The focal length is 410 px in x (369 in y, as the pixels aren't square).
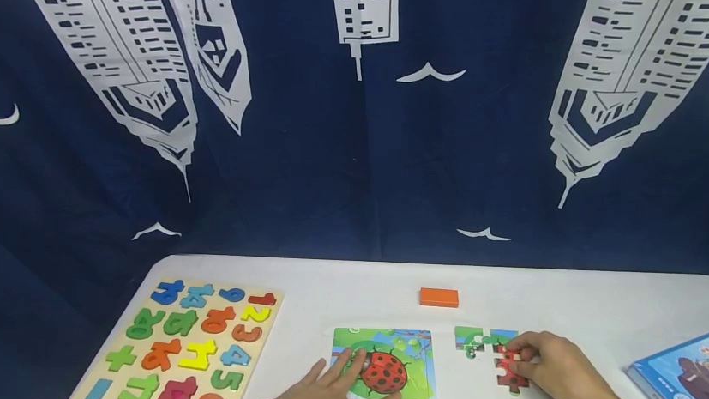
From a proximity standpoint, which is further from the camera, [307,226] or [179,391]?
[307,226]

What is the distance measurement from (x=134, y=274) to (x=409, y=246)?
0.488 m

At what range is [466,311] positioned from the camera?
64.9 centimetres

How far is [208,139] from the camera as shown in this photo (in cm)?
56.1

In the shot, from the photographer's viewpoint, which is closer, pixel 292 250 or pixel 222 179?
pixel 222 179

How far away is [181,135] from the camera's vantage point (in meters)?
0.579

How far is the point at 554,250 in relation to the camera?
68.1 centimetres

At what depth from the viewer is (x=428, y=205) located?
2.055 feet

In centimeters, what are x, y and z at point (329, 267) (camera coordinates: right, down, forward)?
(-4.6, 13.8, 73.9)

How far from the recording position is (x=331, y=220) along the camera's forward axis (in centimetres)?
66.6

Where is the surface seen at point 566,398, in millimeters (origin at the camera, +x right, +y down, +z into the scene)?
(245, 255, 459)

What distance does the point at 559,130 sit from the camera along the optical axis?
510 mm

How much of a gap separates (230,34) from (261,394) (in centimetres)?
49.6

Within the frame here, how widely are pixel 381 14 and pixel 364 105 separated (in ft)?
0.374

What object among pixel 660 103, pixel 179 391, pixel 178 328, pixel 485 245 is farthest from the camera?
pixel 485 245

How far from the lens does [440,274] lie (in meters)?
0.740

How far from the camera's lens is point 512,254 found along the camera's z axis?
70.3 centimetres

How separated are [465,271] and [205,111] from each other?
529mm

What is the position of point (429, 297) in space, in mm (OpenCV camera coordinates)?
(125, 180, 665)

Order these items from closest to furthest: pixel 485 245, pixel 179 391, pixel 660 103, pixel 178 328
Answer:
pixel 660 103, pixel 179 391, pixel 178 328, pixel 485 245

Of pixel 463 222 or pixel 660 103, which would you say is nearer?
pixel 660 103

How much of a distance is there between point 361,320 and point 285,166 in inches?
11.40

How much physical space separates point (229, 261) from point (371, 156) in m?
0.368
